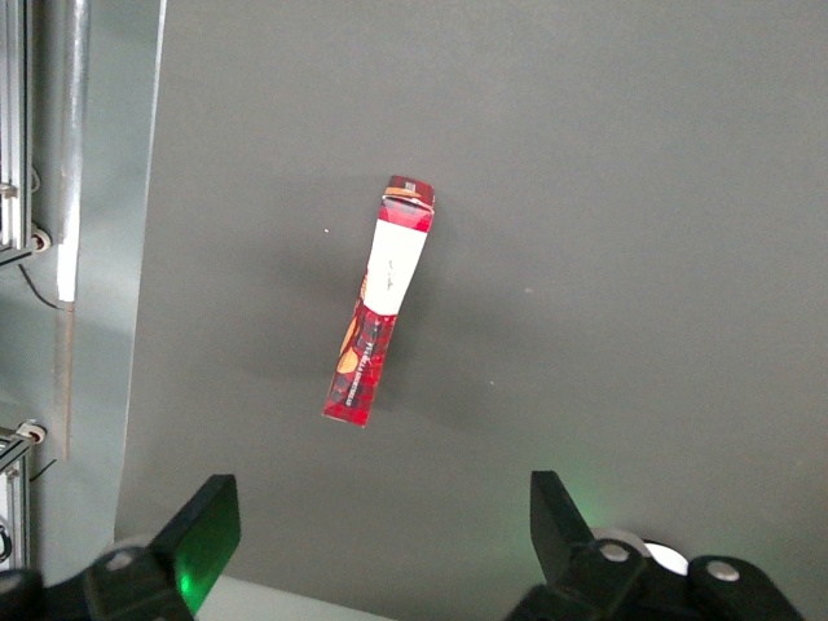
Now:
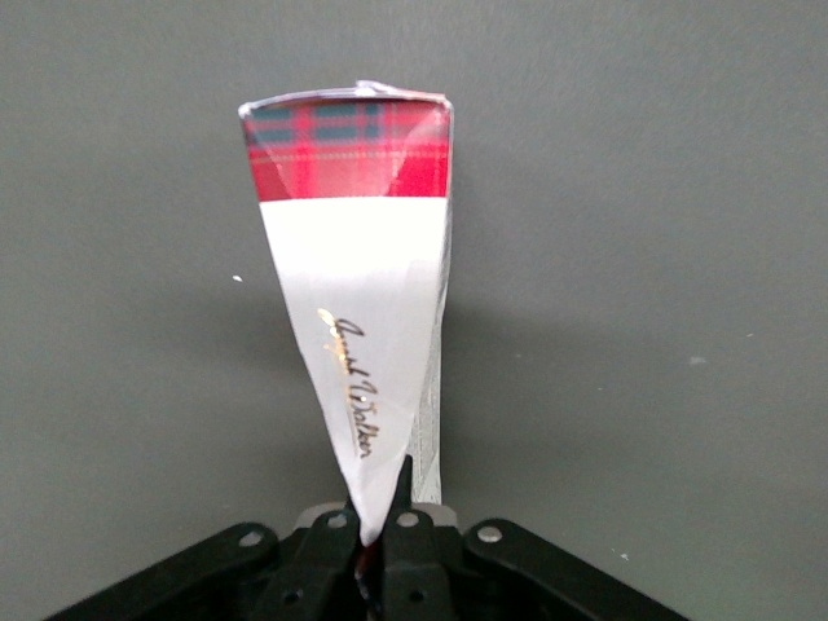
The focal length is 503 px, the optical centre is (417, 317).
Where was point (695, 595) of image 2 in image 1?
[524, 407]
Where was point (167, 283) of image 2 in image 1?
[293, 229]
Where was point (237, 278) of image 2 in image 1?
[326, 230]
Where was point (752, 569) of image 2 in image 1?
[551, 396]
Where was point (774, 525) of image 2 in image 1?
[562, 374]
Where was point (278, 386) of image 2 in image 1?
[337, 281]
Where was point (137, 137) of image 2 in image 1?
[290, 165]
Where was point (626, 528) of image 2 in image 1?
[493, 368]
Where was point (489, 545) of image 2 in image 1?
on the gripper
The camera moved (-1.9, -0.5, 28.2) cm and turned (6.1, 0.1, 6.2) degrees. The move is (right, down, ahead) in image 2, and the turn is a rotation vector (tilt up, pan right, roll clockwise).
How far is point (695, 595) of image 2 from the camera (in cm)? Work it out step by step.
In image 1: (524, 407)
Lens distortion: small
With the camera's turn undone = (524, 407) rotated by (-6.1, -0.1, -6.2) degrees = (538, 451)
Parallax in x = 538 - 695 = -157 px
Pixels from centre = 538 - 417 = 121 px
Depth = (focal length * move right - pixels from centre * move ahead) / parallax = (503 * (-1.9) - 121 * 28.2) / (-157) = (-955.7 - 3412.2) / (-157) = -4367.9 / (-157) = 27.8 cm
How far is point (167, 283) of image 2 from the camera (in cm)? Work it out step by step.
In image 1: (293, 229)
Lens distortion: small
With the camera's turn undone = (293, 229) rotated by (-6.1, -0.1, -6.2) degrees = (288, 297)
Parallax in x = 288 - 167 = 121 px
Pixels from centre = 288 - 417 = -129 px
Depth = (focal length * move right - pixels from centre * move ahead) / parallax = (503 * (-1.9) - (-129) * 28.2) / 121 = (-955.7 - (-3637.8)) / 121 = 2682.1 / 121 = 22.2 cm
